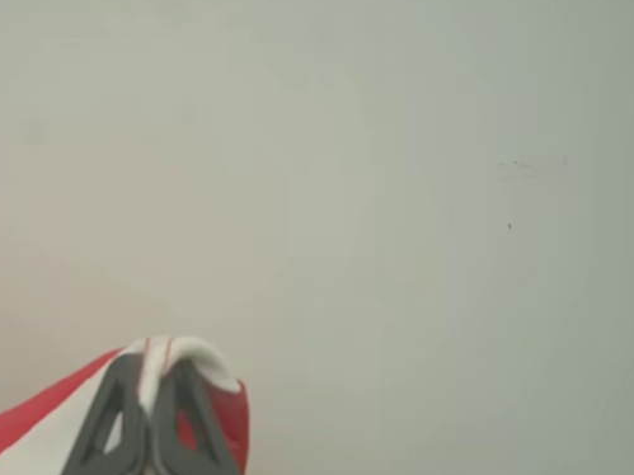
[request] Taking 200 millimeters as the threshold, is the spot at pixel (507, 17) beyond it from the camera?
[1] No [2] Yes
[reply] 2
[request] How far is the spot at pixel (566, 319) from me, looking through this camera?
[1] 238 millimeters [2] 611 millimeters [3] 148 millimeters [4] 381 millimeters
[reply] 4
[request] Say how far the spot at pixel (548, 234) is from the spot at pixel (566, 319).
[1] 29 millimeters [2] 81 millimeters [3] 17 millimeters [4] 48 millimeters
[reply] 4
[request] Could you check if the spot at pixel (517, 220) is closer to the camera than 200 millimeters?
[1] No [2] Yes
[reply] 1
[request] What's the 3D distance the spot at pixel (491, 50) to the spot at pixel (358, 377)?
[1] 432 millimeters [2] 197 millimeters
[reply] 2
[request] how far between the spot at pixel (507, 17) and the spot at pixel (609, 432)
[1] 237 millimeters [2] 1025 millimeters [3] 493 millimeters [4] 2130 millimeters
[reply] 1
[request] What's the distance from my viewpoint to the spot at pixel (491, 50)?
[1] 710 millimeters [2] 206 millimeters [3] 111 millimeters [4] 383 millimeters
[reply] 4
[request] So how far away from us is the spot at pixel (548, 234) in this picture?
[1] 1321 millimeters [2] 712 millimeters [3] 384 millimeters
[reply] 3
